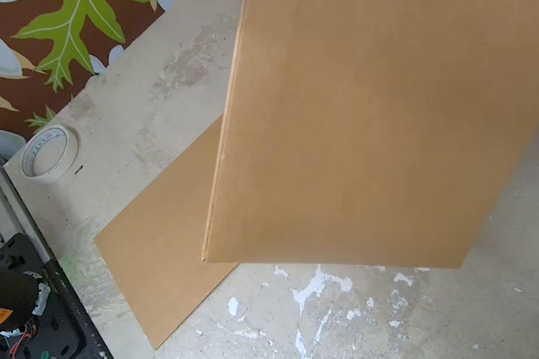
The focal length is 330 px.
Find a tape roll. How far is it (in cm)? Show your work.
Position in the image: (49, 155)
Opposite edges: (32, 180), (67, 129)
Size in the image = √((67 − 32)² + (180 − 129)²) = 62 px
Actual size ≈ 9.1 cm
Distance = focal length × actual size / size in the image = 330 × 9.1 / 62 = 48.4 cm
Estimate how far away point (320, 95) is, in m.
0.144
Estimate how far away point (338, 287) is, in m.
0.327
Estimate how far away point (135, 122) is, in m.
0.498
